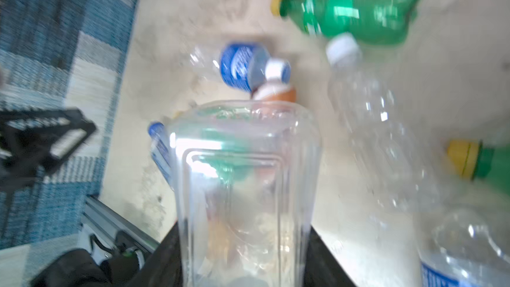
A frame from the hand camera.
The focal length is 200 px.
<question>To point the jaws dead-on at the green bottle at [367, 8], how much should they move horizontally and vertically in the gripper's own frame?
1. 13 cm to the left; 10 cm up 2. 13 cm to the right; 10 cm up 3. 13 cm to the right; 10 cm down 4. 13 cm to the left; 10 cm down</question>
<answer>2.</answer>
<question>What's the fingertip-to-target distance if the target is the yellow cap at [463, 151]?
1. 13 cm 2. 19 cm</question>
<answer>2.</answer>
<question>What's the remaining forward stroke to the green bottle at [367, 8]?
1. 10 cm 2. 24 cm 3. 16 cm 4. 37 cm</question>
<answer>3.</answer>
